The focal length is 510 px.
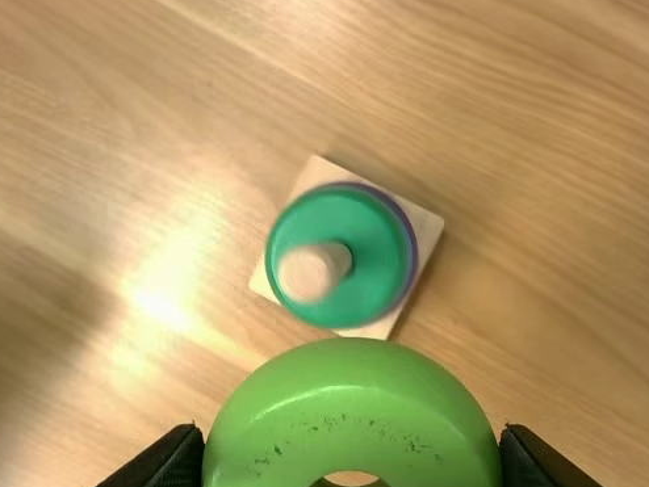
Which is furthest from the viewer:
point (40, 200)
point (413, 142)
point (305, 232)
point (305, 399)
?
point (40, 200)

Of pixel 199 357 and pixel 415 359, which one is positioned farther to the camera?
pixel 199 357

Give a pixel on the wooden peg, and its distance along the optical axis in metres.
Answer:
(314, 269), 0.116 metres

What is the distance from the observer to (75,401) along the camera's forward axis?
321mm

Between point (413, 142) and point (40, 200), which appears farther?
point (40, 200)

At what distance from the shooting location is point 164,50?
309mm

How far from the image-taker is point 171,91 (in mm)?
310

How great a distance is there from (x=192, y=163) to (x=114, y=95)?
62mm

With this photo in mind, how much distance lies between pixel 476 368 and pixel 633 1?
227 mm

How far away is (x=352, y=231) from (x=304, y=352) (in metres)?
0.124

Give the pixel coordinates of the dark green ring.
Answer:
[371,259]

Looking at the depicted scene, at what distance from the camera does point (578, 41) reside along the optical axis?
0.936 ft

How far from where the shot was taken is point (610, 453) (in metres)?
0.289

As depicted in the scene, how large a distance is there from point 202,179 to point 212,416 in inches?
5.71

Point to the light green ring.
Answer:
(354, 403)

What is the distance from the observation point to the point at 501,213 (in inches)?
11.51

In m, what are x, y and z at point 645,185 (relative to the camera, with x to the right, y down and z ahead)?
(0.185, -0.033, 0.284)

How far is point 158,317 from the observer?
31.4 cm

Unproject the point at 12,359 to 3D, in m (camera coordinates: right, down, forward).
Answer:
(-0.195, 0.073, 0.324)

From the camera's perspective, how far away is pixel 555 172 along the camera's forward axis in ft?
0.947
